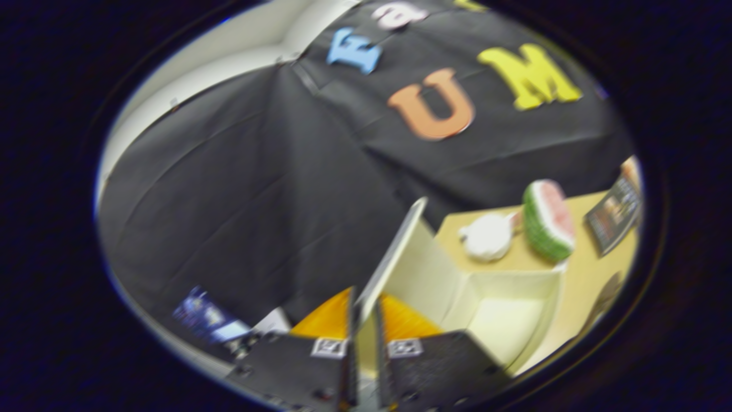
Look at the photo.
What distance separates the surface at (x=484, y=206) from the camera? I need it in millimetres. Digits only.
733
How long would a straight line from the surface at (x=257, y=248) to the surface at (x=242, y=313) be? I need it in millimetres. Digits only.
502
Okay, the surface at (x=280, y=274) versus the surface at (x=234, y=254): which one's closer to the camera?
surface at (x=234, y=254)
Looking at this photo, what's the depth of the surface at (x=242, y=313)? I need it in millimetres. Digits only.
650
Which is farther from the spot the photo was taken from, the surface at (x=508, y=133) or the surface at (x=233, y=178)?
surface at (x=233, y=178)
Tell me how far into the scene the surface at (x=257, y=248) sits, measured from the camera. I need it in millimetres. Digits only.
706
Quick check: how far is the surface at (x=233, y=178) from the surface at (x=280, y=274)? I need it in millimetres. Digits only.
556
